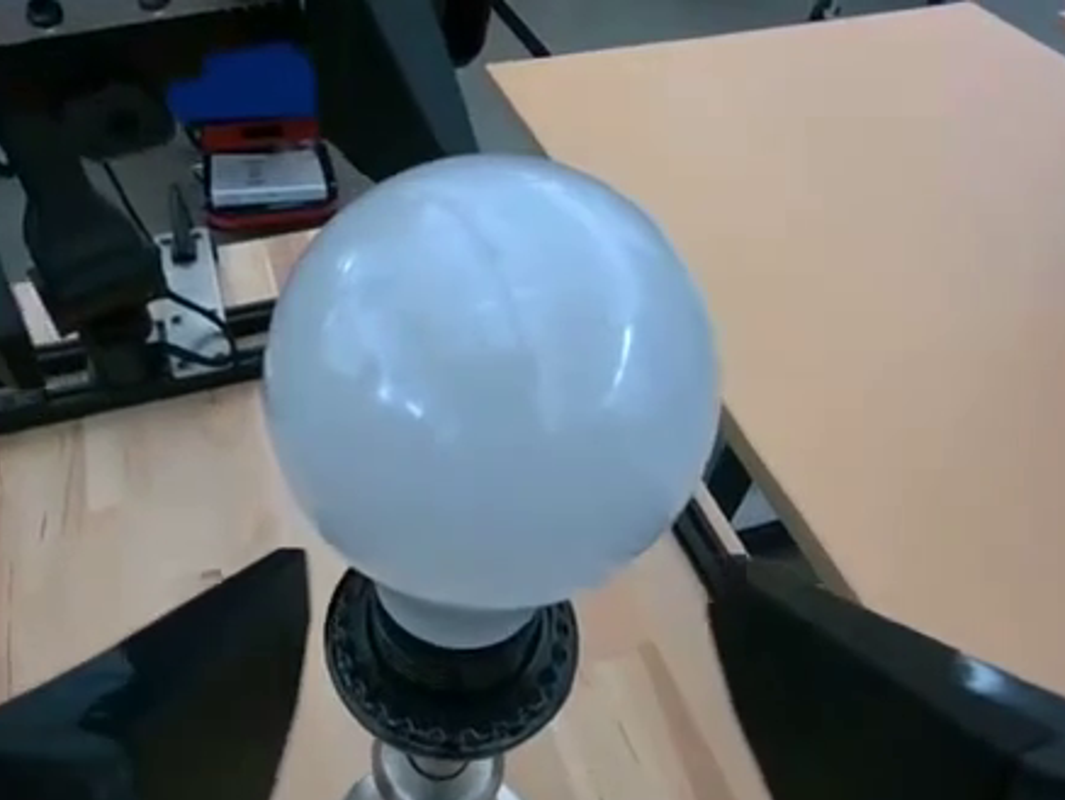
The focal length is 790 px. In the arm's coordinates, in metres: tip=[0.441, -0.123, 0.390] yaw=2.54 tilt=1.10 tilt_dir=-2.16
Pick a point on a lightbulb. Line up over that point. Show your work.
Lightbulb: pixel (492, 378)
Spot straight below the gripper: (515, 575)
Offset right in the image ≈ -0.003 m
Offset up in the image ≈ 0.001 m
Image right, in the arm's axes = (cos(yaw), sin(yaw)) = (cos(2.54), sin(2.54)) = (-0.824, 0.566)
Image up, in the arm's axes = (-sin(yaw), cos(yaw)) = (-0.566, -0.824)
Move = offset right × image right + offset up × image up = -0.003 × (-0.824, 0.566) + 0.001 × (-0.566, -0.824) = (0.002, -0.003) m
New position = tip + move = (0.441, -0.123) + (0.002, -0.003) = (0.443, -0.126) m
Distance to move = √(0.002² + (-0.003)²) = 0.004 m
Lined up before moving (within 0.02 m)? 0.004 < 0.02, so yes
